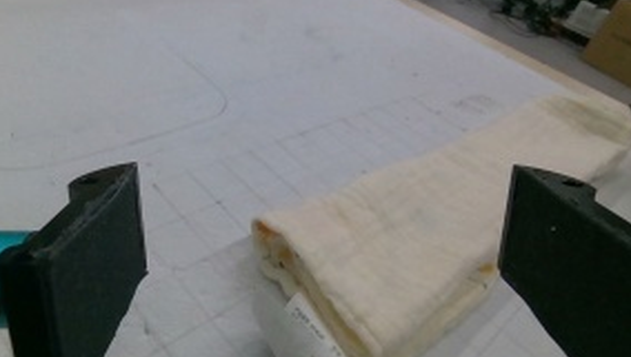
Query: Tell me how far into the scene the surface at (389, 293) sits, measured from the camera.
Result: 7.0 in
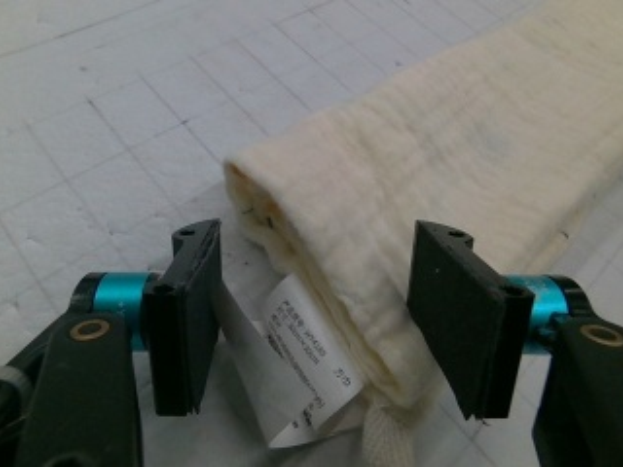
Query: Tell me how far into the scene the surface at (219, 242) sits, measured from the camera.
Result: 3.4 in
